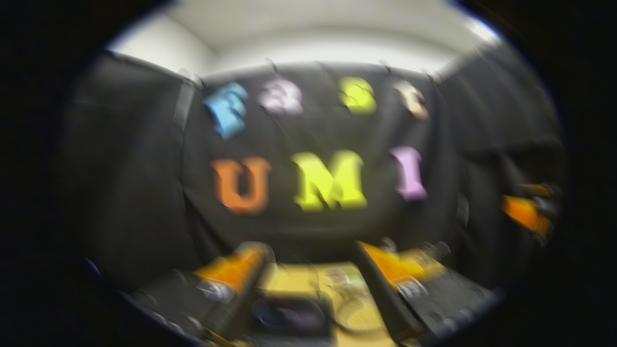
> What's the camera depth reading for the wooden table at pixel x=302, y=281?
0.581 m
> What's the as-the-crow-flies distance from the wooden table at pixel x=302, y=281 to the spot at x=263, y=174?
0.606 m
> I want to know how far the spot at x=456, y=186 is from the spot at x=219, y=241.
1.402 m
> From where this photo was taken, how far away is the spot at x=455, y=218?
0.663 m
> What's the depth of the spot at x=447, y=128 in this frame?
0.772 m
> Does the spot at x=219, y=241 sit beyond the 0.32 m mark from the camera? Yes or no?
yes
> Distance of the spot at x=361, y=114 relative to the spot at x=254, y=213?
0.830 m
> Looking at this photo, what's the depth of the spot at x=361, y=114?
0.856 m
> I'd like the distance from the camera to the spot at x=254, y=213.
0.803 m
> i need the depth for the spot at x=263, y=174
0.823 m
